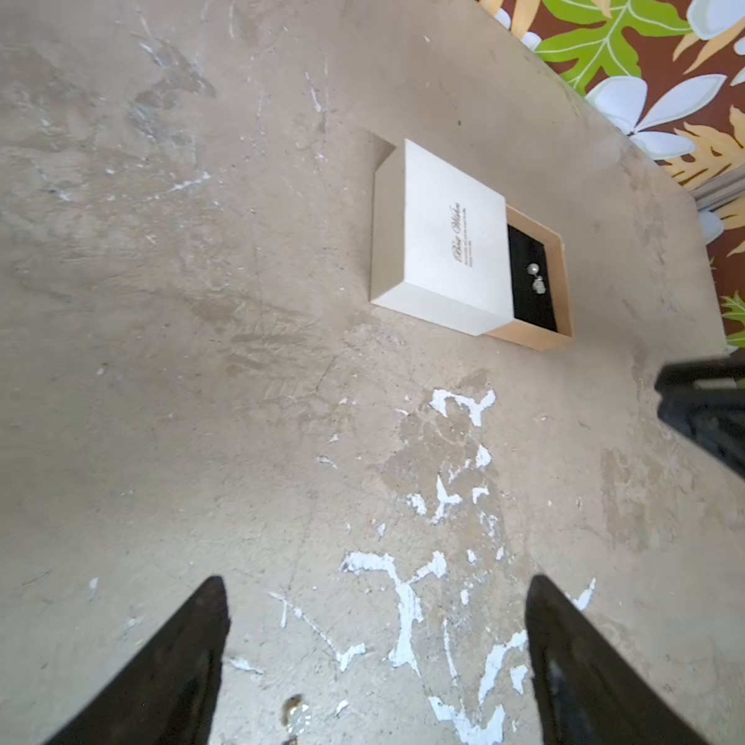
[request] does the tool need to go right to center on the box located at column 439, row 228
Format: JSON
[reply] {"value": true}
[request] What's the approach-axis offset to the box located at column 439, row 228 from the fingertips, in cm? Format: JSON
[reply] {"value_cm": 20.0}
